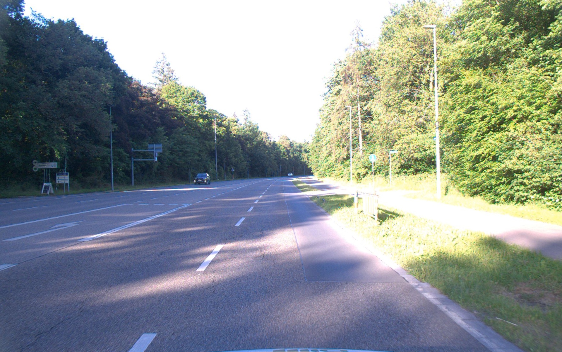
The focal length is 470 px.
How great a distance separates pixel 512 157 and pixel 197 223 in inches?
469

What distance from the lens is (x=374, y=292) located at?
6.50 m

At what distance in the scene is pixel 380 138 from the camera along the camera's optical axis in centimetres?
5244

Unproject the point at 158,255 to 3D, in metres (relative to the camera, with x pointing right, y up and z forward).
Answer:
(-2.49, -1.52, 9.22)

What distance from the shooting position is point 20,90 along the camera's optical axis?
35872mm

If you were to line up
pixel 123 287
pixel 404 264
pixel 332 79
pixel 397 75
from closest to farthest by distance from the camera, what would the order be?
pixel 123 287
pixel 404 264
pixel 397 75
pixel 332 79

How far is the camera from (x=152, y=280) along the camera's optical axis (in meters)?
6.93

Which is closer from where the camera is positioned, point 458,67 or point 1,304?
point 1,304

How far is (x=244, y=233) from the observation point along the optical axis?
1279cm

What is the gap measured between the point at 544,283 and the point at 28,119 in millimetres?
38625

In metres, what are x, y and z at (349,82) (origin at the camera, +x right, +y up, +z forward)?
(8.47, 11.48, 63.14)

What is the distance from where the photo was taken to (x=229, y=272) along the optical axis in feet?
25.1

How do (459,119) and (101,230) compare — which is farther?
(459,119)

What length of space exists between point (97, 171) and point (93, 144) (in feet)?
15.0

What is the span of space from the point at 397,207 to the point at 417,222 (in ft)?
21.7

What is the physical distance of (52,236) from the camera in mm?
11807

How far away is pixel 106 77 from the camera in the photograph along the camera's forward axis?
42702 mm

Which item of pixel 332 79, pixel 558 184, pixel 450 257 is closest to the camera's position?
pixel 450 257

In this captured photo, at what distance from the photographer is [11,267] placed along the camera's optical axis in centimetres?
787

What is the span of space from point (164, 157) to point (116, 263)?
63146mm

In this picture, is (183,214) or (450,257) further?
(183,214)

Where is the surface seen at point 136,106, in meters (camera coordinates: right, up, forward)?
(-20.74, 8.86, 65.75)

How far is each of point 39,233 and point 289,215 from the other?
8947mm
